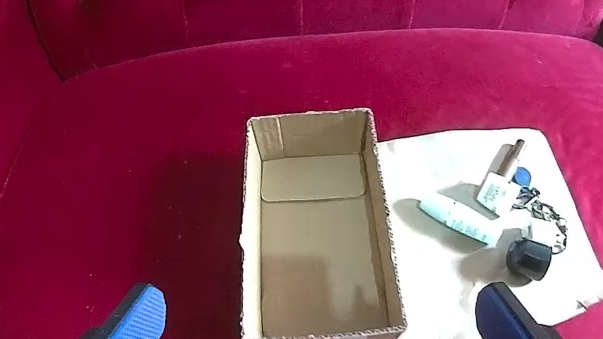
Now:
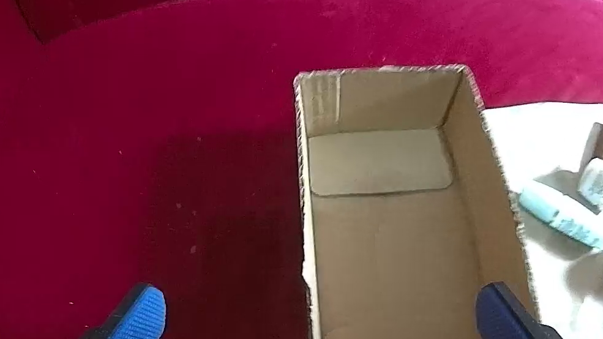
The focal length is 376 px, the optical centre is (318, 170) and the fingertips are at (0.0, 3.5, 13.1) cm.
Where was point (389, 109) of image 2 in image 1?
[319, 141]
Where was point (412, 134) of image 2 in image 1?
[339, 158]
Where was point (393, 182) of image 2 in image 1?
[322, 192]
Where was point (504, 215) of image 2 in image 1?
[383, 220]
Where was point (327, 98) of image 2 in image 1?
[272, 133]
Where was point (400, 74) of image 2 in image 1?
[321, 116]
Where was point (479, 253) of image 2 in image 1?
[378, 244]
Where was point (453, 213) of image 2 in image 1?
[363, 215]
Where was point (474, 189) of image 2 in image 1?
[375, 199]
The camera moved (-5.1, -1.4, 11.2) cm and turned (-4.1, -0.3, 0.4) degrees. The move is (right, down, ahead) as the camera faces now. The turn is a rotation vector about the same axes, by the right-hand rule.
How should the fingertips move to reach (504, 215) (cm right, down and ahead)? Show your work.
In image 1: (383, 220)
Lens distortion: too large to triangulate
Depth ≈ 19.8 cm
Right of the camera ≈ 10.7 cm
Down from the camera ≈ 2.6 cm
Offset = (right, down, depth) - fingertips = (10.7, 2.6, 19.8) - (0.0, 3.5, 13.1) = (10.7, -0.9, 6.7) cm
Would closing now pinch that exact spot? no
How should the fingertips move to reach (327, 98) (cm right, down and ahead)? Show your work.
In image 1: (272, 133)
Lens distortion: small
Corrected for the turn = (272, 133) rotated by (4.1, 0.3, -0.4) degrees = (273, 106)
Disparity in x = 273 - 327 = -54 px
Pixels from centre = 273 - 318 = -45 px
Depth = (focal length × move right - pixels from centre × move ahead) / disparity = (376 × (-5.1) - (-45) × 11.2) / (-54) = (-1917.6 - (-504)) / (-54) = -1413.6 / (-54) = 26.2 cm
Right of the camera = (x - centre x) × depth / focal length = (327 - 318) × 26.2 / 376 = 0.6 cm
Down from the camera = (y - centre y) × depth / focal length = (98 - 170) × 26.2 / 376 = -5.0 cm
Offset = (right, down, depth) - fingertips = (0.6, -5.0, 26.2) - (0.0, 3.5, 13.1) = (0.6, -8.5, 13.1) cm
Would closing now pinch that exact spot? no
